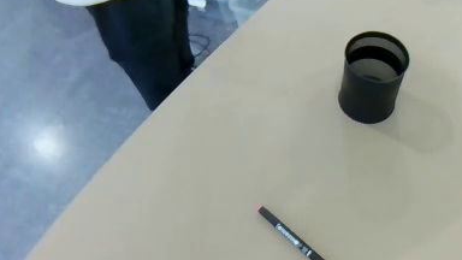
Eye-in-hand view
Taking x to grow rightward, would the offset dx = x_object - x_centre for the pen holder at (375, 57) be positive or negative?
positive
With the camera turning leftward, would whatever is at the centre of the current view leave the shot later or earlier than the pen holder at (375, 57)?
later
